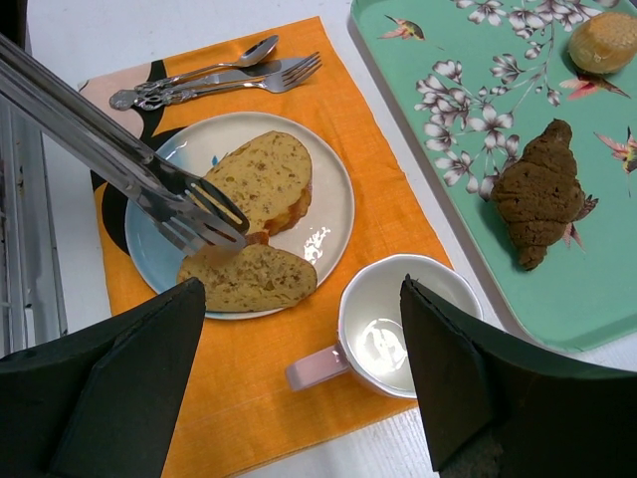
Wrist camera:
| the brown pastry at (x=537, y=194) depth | 31.9 cm. |
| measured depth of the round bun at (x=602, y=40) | 39.5 cm. |
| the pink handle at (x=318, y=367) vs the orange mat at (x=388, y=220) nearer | The pink handle. |
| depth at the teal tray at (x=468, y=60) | 43.3 cm. |
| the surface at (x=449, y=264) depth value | 34.2 cm. |
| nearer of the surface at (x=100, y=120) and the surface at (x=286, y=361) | The surface at (x=100, y=120). |
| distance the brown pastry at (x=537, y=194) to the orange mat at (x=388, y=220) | 12.4 cm. |
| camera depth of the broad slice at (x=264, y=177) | 34.5 cm. |
